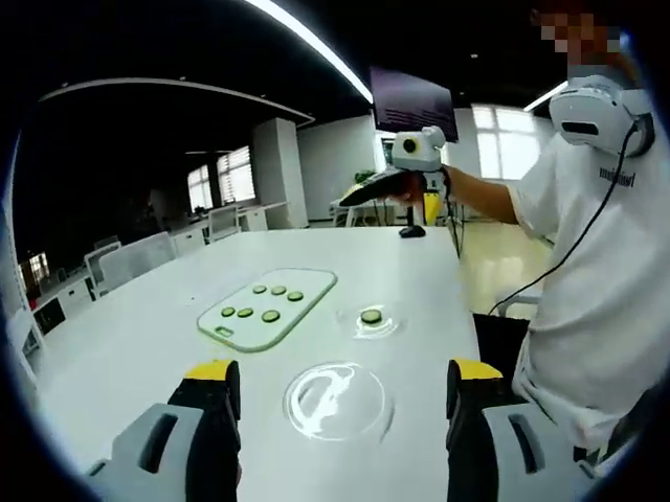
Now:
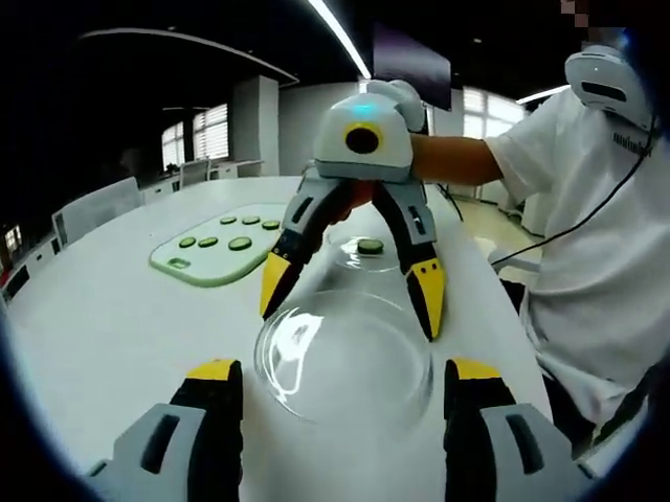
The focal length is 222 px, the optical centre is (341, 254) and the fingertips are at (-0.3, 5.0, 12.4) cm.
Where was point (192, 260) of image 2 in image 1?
[234, 330]
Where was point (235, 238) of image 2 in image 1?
[268, 311]
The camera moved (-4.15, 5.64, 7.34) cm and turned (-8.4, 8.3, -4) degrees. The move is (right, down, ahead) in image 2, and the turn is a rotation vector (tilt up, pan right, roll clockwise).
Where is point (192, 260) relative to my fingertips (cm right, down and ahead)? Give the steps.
Same point in image 1: (234, 330)
Lens distortion: too large to triangulate
Depth by eye ≈ 23.2 cm
Right of the camera ≈ -18.8 cm
Down from the camera ≈ 0.8 cm
Offset = (right, down, depth) − fingertips = (-18.8, 0.8, 23.2) − (-0.3, 5.0, 12.4) = (-18.5, -4.2, 10.8) cm
Between the fingers? no
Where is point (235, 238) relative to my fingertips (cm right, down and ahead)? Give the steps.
Same point in image 1: (268, 311)
Lens distortion: too large to triangulate
Depth by eye ≈ 27.8 cm
Right of the camera ≈ -14.6 cm
Down from the camera ≈ -2.2 cm
Offset = (right, down, depth) − fingertips = (-14.6, -2.2, 27.8) − (-0.3, 5.0, 12.4) = (-14.3, -7.2, 15.4) cm
Between the fingers? no
